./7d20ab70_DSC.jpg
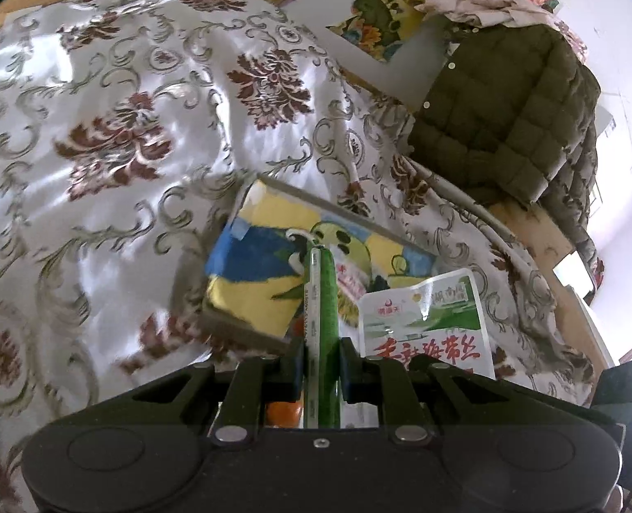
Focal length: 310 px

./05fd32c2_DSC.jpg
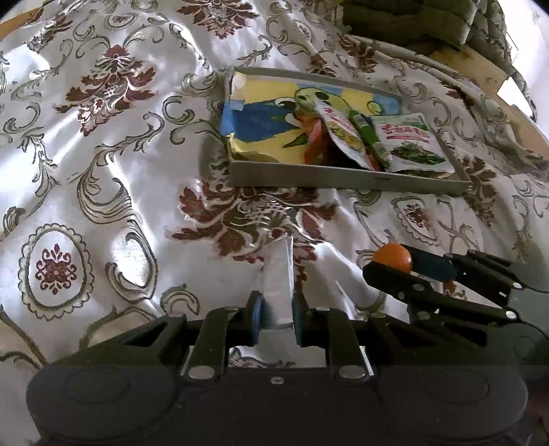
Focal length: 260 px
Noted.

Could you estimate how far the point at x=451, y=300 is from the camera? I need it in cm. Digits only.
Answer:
11.7
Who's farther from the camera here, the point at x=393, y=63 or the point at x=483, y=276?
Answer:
point at x=393, y=63
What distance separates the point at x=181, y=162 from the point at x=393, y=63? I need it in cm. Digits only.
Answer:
57.3
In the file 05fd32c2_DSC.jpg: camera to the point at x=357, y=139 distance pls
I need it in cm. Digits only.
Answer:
30.2
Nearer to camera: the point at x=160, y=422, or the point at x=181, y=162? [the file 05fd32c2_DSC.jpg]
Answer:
point at x=160, y=422
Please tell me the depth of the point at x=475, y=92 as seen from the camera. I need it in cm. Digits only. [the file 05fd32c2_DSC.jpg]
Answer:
37.3
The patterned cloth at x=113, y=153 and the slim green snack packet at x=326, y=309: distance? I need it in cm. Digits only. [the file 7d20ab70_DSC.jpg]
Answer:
32.7
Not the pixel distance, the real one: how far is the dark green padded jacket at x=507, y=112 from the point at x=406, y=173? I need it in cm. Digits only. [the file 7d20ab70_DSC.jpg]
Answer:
31.3
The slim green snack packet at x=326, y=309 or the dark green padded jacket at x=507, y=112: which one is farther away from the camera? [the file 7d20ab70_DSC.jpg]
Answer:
dark green padded jacket
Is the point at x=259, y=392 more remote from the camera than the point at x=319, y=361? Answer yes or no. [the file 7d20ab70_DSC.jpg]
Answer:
no
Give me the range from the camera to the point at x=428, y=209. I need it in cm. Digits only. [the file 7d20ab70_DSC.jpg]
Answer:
63.7
